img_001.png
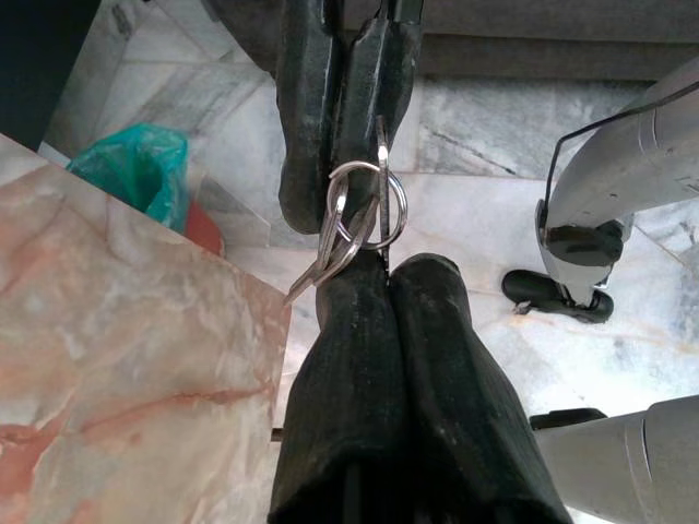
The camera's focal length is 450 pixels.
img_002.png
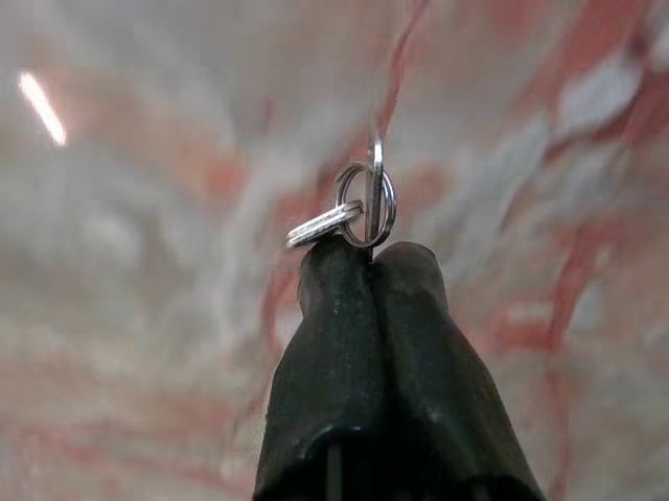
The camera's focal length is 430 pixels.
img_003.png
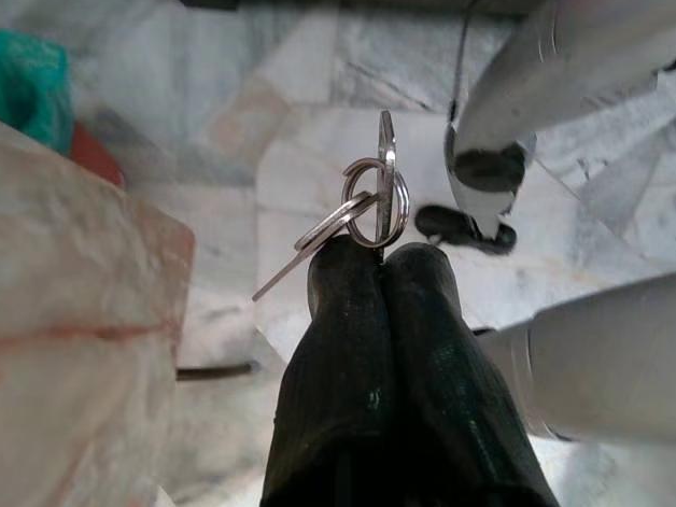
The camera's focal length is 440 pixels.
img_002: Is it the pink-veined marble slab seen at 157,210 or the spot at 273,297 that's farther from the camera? spot at 273,297
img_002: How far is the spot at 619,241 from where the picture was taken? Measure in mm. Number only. 206
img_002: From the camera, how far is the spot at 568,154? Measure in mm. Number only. 179
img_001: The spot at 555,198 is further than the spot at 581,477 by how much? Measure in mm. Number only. 141
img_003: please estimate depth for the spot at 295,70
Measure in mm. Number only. 914
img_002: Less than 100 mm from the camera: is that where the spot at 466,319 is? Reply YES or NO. NO.
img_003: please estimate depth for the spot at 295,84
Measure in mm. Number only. 908
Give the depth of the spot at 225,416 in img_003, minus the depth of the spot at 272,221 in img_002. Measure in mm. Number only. 598
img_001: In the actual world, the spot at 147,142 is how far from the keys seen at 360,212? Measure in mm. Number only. 788
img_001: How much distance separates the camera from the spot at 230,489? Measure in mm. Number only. 535
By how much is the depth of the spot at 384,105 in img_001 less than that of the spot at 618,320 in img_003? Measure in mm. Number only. 139
